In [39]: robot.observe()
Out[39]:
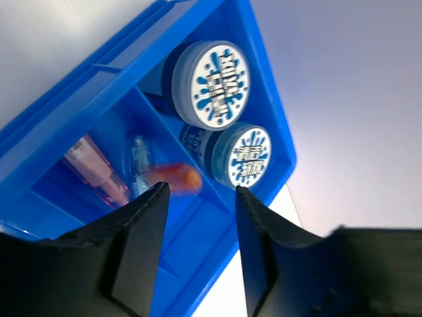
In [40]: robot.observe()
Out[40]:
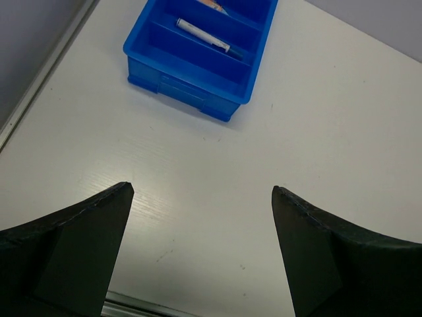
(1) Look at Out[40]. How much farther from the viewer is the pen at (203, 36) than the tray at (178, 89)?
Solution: Approx. 2.7 inches
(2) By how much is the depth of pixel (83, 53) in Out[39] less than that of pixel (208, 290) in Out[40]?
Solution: 8.0 inches
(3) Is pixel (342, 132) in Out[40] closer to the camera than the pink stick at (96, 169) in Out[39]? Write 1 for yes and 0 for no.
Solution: 0
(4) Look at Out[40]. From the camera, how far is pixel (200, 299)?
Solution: Approx. 15.0 inches
